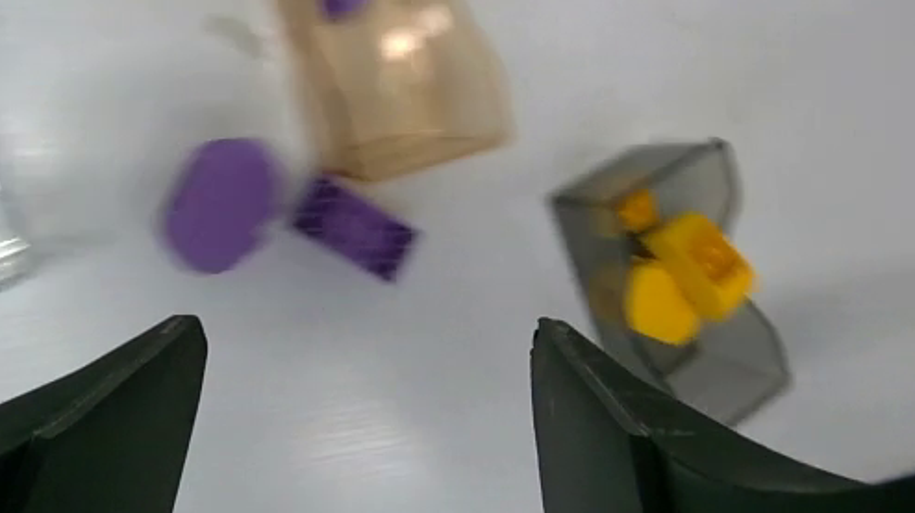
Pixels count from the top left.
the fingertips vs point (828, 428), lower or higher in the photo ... Higher
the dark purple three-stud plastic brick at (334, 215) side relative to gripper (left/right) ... Left
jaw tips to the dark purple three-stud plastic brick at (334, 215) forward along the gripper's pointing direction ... 6.2 in
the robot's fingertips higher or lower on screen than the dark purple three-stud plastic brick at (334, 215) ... Lower
